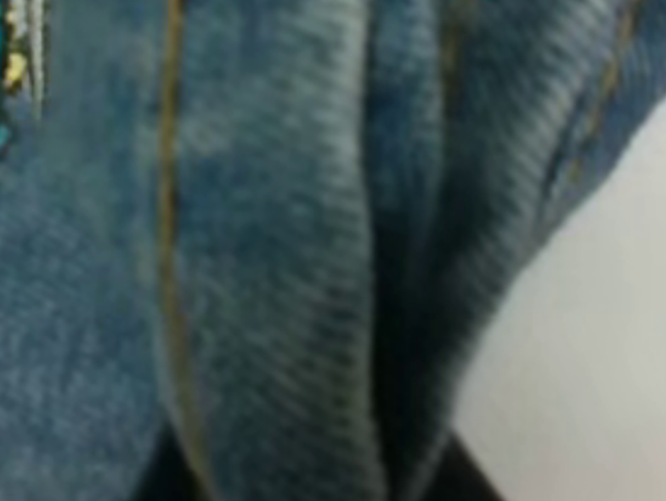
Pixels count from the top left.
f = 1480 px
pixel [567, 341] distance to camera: 17.1 in.
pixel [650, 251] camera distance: 17.4 in.
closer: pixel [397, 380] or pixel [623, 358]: Pixel [397, 380].
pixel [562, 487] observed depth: 17.4 in.
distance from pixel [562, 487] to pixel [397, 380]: 13.7 in.
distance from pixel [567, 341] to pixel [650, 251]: 1.5 in.
